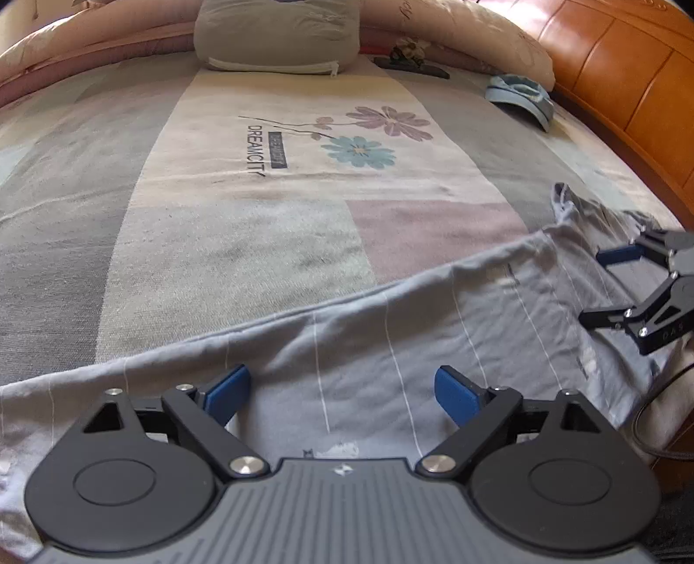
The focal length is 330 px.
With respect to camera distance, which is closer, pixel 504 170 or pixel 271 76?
pixel 504 170

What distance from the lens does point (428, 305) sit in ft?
0.62

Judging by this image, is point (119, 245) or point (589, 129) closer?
point (119, 245)

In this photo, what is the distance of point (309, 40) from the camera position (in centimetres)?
42.5

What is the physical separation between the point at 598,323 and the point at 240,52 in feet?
1.93

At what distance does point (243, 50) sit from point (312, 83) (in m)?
0.14

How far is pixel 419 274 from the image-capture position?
19.9 centimetres

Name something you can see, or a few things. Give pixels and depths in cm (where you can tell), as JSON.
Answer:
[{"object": "grey pillow", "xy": [276, 32], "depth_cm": 41.2}, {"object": "patchwork bedspread", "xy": [258, 194], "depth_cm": 23.8}, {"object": "light grey-blue garment", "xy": [390, 339], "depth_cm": 17.4}, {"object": "blue cap", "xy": [519, 96], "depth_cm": 52.6}, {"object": "black cable", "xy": [637, 421]}]

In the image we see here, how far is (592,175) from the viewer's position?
44.5 cm

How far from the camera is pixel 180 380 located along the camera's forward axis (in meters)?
0.14

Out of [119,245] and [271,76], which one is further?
[271,76]

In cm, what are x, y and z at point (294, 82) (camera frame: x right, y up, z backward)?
(-7.8, 30.2, -42.2)

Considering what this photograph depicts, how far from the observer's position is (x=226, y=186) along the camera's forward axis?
0.784ft

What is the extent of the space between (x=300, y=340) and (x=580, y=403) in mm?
130

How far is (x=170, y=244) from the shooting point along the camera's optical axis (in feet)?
0.63

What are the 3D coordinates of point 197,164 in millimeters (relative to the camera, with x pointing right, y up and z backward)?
(-131, 104, -252)

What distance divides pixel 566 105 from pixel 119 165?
1.22 m

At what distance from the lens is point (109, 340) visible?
145mm
